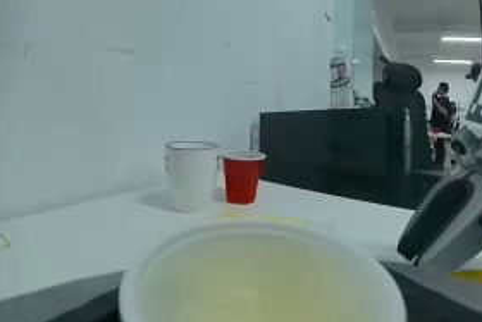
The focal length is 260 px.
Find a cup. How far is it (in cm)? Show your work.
Location: (190, 162)
Opposite edges: (167, 177), (216, 177)
Size in pixels = 216 - 167 = 49 px
Physical size ≈ 6.7 cm
Depth = focal length · physical size / size in pixels = 260 · 6.7 / 49 = 35.6 cm
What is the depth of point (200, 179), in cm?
34.9
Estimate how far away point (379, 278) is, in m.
0.070
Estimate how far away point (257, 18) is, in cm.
71.5
